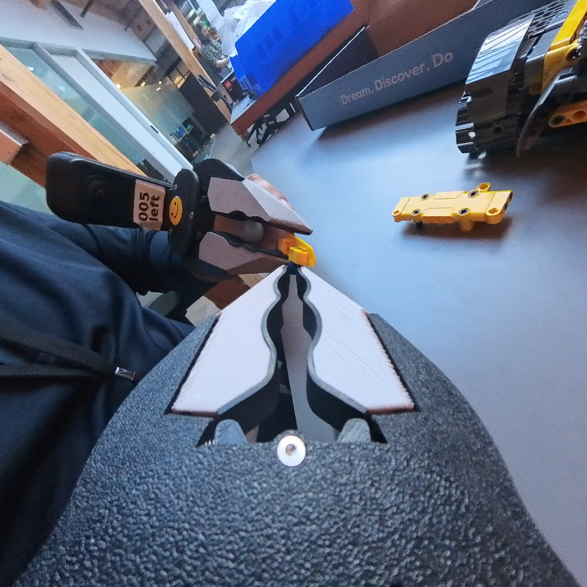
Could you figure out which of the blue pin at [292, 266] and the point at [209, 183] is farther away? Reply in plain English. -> My answer is the point at [209, 183].
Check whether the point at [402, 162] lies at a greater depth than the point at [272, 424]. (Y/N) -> Y
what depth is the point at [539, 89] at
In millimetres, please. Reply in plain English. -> About 151 mm from the camera.
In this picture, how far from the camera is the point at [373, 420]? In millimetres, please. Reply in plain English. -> About 62 mm from the camera.
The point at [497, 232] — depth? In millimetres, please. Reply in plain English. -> Estimated at 160 mm.
